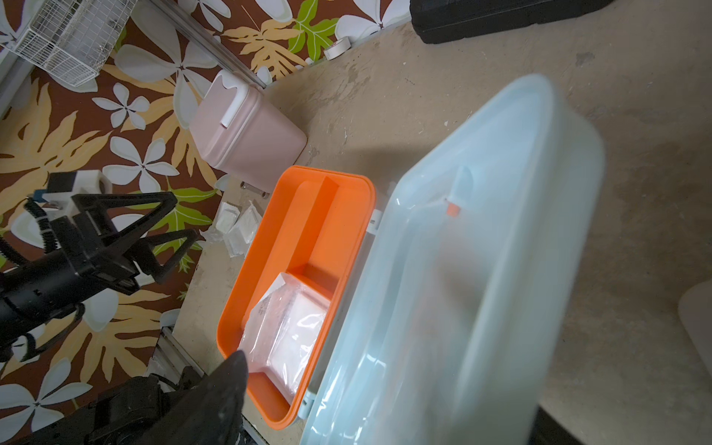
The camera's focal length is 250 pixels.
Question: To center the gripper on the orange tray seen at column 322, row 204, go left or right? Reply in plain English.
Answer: The answer is left.

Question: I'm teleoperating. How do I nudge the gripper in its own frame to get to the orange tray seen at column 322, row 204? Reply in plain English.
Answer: You'd move 0.038 m to the left, 0.024 m down and 0.203 m forward.

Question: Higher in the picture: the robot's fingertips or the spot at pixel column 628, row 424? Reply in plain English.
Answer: In the picture, the robot's fingertips appear higher than the spot at pixel column 628, row 424.

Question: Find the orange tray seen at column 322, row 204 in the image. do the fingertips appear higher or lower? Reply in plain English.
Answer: The fingertips are lower in the image.

